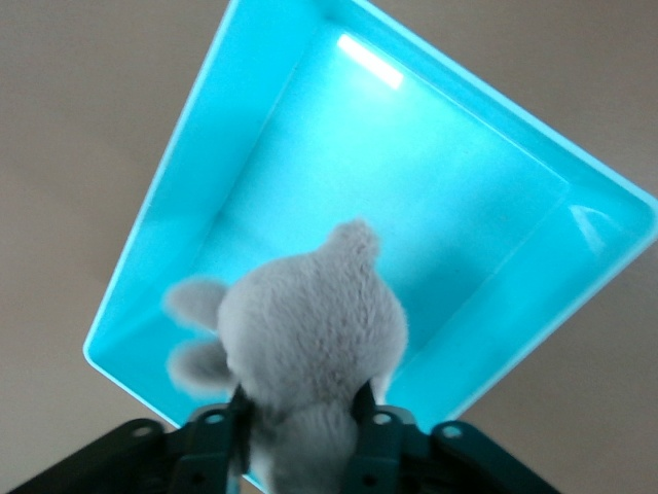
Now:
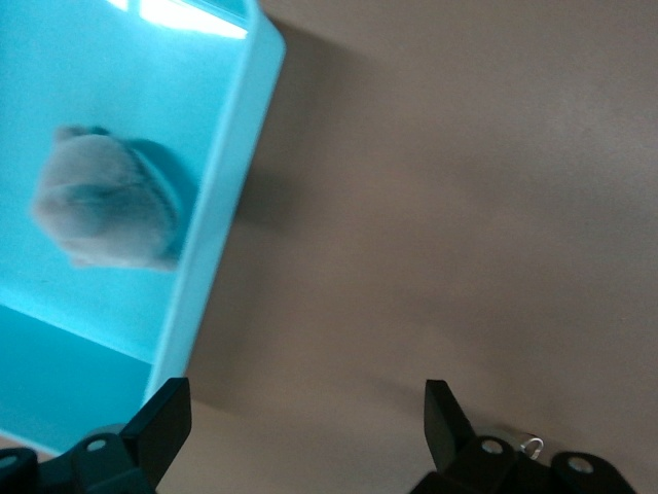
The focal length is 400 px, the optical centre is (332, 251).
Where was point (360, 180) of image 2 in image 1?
[590, 314]
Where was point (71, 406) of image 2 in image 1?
hidden
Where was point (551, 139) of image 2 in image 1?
out of view
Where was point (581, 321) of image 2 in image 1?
out of view
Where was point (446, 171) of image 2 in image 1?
out of view
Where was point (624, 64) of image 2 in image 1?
out of view
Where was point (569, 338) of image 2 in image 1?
out of view
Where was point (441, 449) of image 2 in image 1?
on the gripper
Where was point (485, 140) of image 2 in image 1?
out of view
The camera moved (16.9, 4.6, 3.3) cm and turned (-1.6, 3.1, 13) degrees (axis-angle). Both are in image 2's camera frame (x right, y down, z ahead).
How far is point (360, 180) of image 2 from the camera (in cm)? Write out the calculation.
Same point in image 1: (590, 314)
Lens distortion: small
Without the rotation = (590, 314) rotated by (1.6, -3.1, -13) degrees = (566, 246)
Disparity in x = 566 − 360 = 206 px
Pixels from centre = 566 − 332 = 234 px
Depth = (focal length × move right − pixels from centre × move ahead) ÷ disparity = (400 × 16.9 − 234 × 3.3) ÷ 206 = (6760 − 772.2) ÷ 206 = 5987.8 ÷ 206 = 29.1 cm
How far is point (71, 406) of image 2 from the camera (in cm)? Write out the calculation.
Same point in image 1: hidden, so can't triangulate
Depth by eye ≈ 31.0 cm
